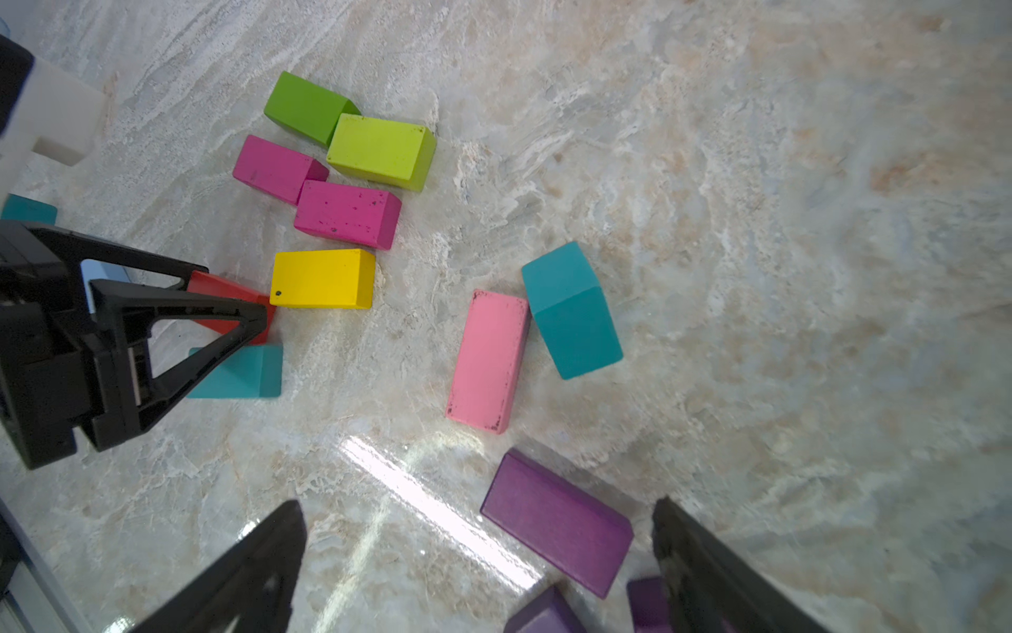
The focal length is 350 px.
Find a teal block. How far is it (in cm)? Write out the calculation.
Pixel: (571, 313)
Endpoints: (548, 253), (593, 370)
Size in the image = √((593 − 548)² + (370 − 253)²) = 125 px
True size ≈ 5.7 cm
Distance from the camera = focal length × true size / size in the image = 350 × 5.7 / 125 = 16.0 cm
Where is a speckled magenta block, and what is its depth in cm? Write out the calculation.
Pixel: (353, 214)
Endpoints: (342, 240), (353, 186)
Size in the image = √((353 − 342)² + (240 − 186)²) = 55 px
True size ≈ 3.0 cm
Distance from the camera = focal length × true size / size in the image = 350 × 3.0 / 55 = 19.1 cm
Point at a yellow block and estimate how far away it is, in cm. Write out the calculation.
Pixel: (318, 278)
Endpoints: (321, 307), (322, 250)
Size in the image = √((322 − 321)² + (307 − 250)²) = 57 px
True size ≈ 3.1 cm
Distance from the camera = focal length × true size / size in the image = 350 × 3.1 / 57 = 19.0 cm
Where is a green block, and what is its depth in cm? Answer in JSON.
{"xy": [303, 106], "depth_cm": 22.3}
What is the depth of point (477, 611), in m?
0.170
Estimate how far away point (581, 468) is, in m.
0.165
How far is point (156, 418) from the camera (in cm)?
16.8
